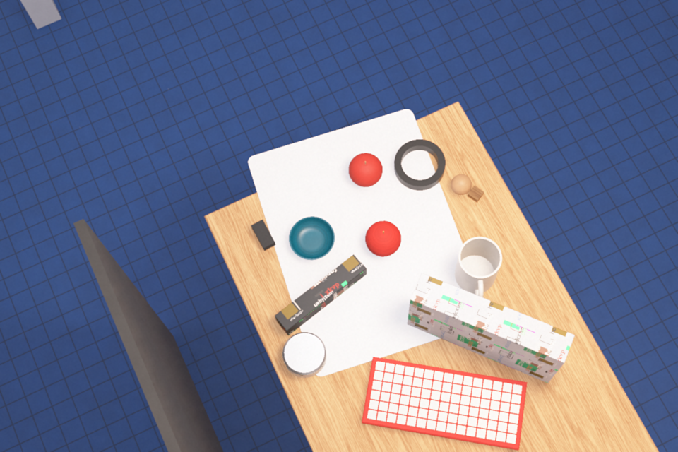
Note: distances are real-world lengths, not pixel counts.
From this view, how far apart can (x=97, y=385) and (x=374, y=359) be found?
1048 mm

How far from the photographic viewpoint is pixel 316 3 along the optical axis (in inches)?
125.12

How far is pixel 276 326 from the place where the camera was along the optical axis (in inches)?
82.94

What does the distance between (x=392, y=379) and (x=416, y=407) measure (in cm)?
7.1

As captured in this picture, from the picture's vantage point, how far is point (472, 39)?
312.1 cm

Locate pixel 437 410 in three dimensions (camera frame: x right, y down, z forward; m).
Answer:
(0.188, 0.353, 2.025)

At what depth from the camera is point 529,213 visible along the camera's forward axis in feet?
9.63

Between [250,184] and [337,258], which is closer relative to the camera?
[337,258]

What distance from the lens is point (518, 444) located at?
6.558 feet

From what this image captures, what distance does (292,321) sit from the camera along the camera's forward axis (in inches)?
81.19

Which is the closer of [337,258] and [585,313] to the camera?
[337,258]

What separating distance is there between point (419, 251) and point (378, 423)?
14.09 inches

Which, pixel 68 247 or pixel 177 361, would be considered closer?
pixel 177 361

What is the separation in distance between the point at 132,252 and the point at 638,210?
4.601 ft

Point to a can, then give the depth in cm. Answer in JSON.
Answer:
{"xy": [304, 354], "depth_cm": 204.7}

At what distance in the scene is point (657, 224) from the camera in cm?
291.3

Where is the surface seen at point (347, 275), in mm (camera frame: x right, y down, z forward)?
(16, 97, 2090)

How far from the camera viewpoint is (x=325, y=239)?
2.16 metres
